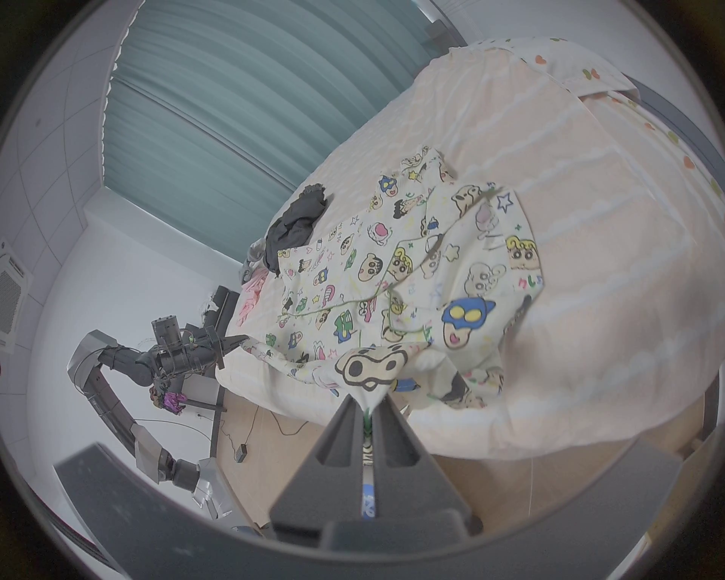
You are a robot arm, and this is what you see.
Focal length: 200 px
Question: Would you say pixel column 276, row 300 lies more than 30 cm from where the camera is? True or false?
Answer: True

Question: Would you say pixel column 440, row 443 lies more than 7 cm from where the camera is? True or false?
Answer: True

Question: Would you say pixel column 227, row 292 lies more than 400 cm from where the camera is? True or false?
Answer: False

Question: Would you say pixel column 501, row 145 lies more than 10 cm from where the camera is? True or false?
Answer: True

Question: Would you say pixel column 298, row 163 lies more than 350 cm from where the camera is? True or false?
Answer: False

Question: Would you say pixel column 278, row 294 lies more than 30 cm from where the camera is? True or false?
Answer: True

